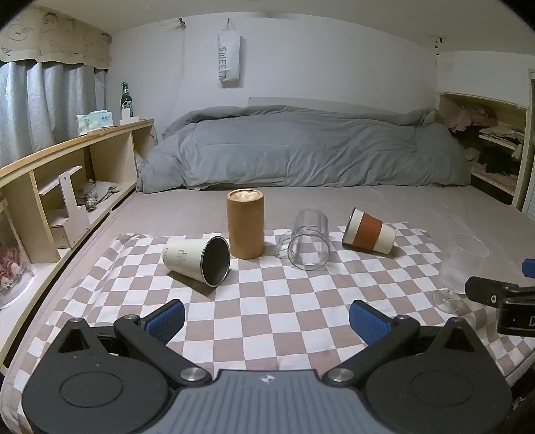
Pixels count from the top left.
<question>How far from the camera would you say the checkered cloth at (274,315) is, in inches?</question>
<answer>Depth: 14.1 in.</answer>
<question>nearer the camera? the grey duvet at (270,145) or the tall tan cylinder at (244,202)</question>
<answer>The tall tan cylinder is closer.</answer>
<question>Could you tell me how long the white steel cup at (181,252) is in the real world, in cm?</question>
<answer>Probably 12.1 cm.</answer>
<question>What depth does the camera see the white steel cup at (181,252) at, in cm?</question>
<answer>39.9 cm.</answer>
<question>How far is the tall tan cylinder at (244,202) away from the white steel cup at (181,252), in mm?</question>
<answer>The distance is about 138 mm.</answer>
